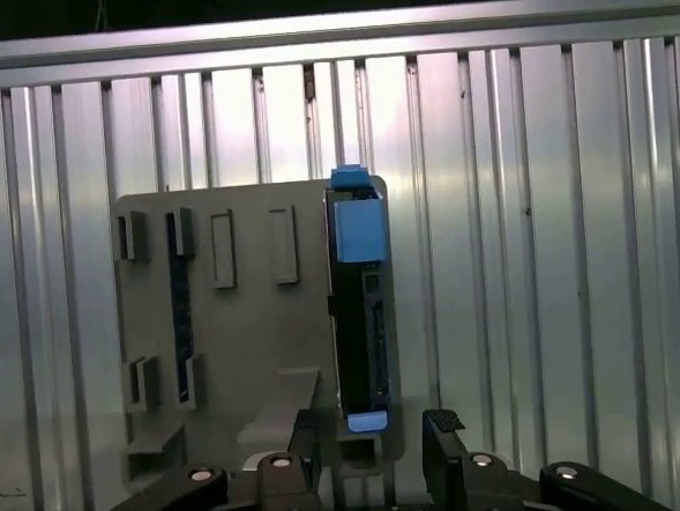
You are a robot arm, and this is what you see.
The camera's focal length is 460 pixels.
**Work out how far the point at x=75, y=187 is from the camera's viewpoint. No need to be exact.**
36 cm

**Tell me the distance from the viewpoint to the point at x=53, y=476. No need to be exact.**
36 cm

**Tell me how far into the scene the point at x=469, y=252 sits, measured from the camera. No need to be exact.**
35 cm

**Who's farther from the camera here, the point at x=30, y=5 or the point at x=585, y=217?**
the point at x=30, y=5

